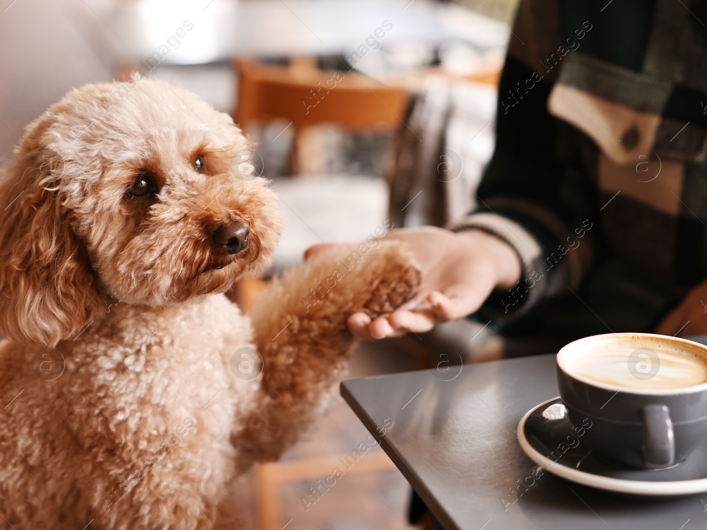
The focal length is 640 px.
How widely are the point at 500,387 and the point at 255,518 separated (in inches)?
51.9

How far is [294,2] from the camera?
369cm

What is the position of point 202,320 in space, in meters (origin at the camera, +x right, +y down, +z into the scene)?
(-0.19, 0.07, 0.82)

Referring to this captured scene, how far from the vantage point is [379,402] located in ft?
1.97

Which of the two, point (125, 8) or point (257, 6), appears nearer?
point (125, 8)

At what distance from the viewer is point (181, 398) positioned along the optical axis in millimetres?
753

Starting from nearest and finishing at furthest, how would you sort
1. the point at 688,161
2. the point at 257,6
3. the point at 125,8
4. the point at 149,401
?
1. the point at 149,401
2. the point at 688,161
3. the point at 125,8
4. the point at 257,6

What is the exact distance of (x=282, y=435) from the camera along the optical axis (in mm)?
871

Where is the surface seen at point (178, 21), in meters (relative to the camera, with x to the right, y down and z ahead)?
(-0.83, -1.15, 3.02)

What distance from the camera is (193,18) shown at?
309 centimetres

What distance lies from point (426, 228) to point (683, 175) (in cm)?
47

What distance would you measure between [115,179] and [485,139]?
1.30 metres

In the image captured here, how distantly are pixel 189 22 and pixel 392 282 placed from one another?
2.47 m

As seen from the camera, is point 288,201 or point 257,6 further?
point 257,6

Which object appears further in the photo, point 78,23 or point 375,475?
point 78,23

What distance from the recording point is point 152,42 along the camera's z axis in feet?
8.30

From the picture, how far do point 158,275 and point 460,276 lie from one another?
1.34 ft

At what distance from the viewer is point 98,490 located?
722 millimetres

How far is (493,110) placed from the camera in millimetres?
1833

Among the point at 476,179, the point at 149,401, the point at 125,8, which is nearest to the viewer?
the point at 149,401

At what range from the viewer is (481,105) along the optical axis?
185 centimetres

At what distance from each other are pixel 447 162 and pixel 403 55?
2.37 meters

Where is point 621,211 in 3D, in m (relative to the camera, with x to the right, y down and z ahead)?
(0.50, -0.10, 1.21)
